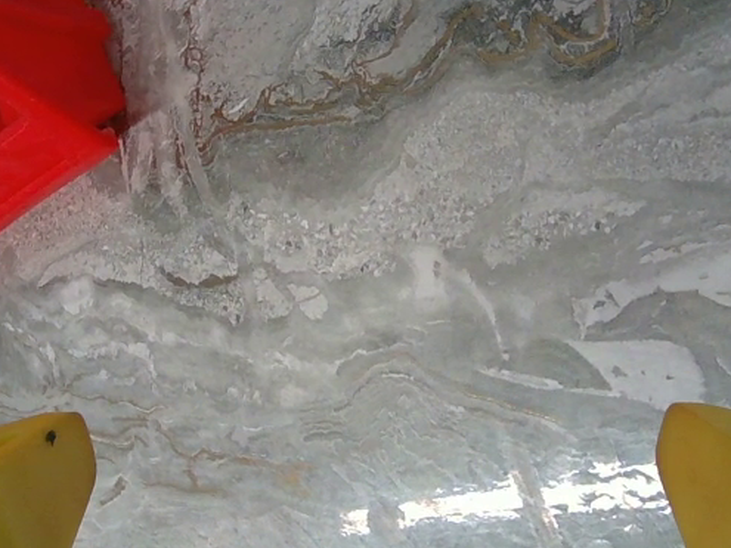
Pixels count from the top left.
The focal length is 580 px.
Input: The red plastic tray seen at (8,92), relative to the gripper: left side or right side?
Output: Left.
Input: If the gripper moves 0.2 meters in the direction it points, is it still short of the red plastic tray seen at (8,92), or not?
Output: No.
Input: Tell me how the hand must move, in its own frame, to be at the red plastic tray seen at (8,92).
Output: 0.116 meters to the left; 0.030 meters up; 0.113 meters forward.
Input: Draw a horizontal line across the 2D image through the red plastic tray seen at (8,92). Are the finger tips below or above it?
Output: Below.
